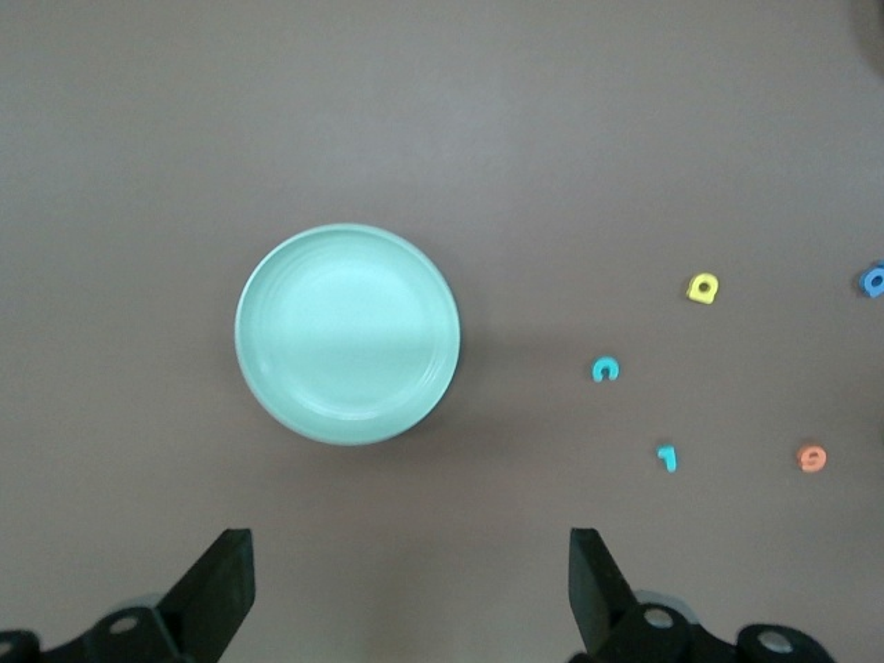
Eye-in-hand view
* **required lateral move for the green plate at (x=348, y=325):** left
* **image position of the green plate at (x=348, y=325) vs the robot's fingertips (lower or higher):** higher
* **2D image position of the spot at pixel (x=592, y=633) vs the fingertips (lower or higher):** lower
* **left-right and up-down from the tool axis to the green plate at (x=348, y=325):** 8.0 centimeters left / 4.4 centimeters up
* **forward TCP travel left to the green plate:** 33.3 centimeters
